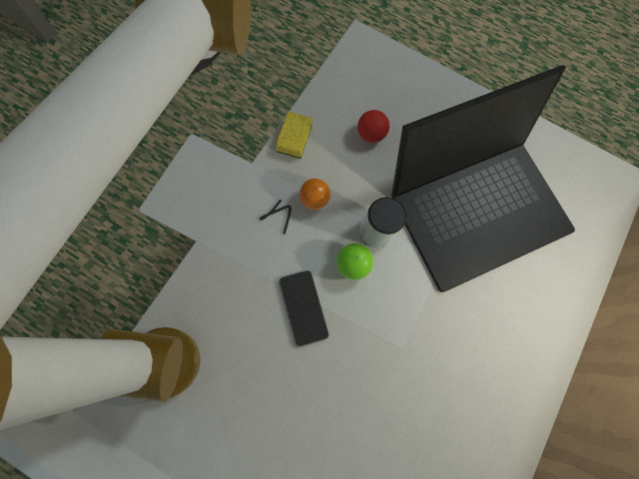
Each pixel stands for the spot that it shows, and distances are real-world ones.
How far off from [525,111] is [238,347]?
0.744 meters

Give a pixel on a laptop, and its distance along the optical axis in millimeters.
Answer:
[478,183], 902 millimeters

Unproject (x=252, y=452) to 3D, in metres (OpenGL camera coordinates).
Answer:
(-0.124, -0.392, -0.747)

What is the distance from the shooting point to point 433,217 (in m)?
0.876

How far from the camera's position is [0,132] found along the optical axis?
160.6 cm

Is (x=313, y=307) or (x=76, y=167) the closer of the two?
(x=76, y=167)

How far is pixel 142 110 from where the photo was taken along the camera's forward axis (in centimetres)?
36.3

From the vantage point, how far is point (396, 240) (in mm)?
869

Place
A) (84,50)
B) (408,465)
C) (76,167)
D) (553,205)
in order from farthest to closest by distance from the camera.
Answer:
(84,50) > (553,205) > (408,465) > (76,167)

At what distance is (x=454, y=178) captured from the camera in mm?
903

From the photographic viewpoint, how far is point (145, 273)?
1489mm

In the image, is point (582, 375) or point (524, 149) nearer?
point (582, 375)

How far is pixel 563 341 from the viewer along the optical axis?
83.1 centimetres

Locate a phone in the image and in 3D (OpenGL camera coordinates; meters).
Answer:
[304,308], at (-0.031, -0.139, -0.812)

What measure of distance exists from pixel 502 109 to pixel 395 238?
1.060 feet

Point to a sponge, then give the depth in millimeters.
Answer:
[294, 135], 887 millimeters

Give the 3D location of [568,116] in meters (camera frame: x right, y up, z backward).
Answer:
(1.082, 0.536, -1.765)

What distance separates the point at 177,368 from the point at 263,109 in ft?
4.180

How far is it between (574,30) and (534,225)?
1.556 m

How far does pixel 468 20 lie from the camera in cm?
187.4

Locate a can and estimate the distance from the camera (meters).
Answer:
(382, 222), 0.762 meters
